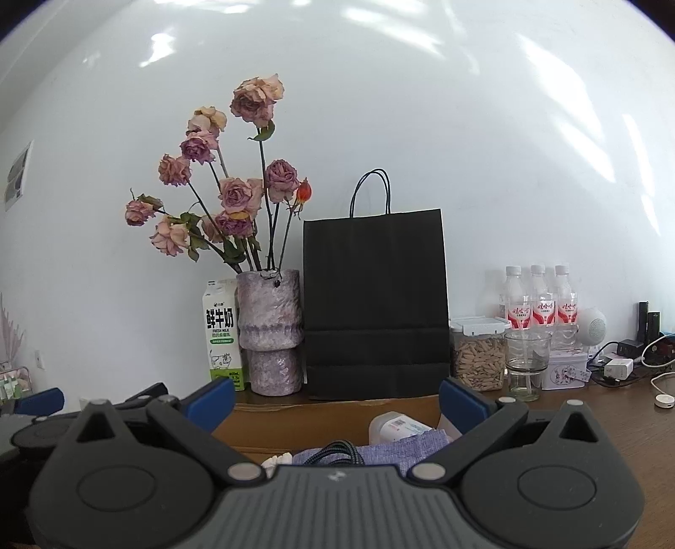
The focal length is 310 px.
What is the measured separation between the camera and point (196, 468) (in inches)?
2.08

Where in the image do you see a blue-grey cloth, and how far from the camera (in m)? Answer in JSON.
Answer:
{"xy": [404, 449], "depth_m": 0.238}

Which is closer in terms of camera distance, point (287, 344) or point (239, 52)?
point (287, 344)

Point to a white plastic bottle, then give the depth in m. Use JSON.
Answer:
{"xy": [396, 425], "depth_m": 0.287}

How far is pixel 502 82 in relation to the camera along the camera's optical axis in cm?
54.4

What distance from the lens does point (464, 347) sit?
51.1cm

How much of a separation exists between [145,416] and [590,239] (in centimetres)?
80.7

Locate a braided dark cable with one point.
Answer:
(337, 449)

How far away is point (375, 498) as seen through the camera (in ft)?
0.158

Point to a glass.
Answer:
(527, 362)

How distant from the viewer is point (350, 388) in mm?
547

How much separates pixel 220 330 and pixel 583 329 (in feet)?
2.498

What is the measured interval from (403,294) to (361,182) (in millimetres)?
256

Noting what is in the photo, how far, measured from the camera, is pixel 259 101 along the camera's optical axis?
1.187ft

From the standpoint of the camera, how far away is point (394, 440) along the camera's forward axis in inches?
10.57

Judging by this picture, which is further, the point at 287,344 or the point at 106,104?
the point at 106,104

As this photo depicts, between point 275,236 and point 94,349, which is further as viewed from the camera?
point 94,349

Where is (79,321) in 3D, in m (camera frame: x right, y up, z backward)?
(-0.927, -0.058, -0.836)

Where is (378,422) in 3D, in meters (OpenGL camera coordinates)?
(0.040, -0.118, -0.301)

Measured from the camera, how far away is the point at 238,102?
366mm

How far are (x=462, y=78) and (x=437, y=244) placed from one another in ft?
1.524
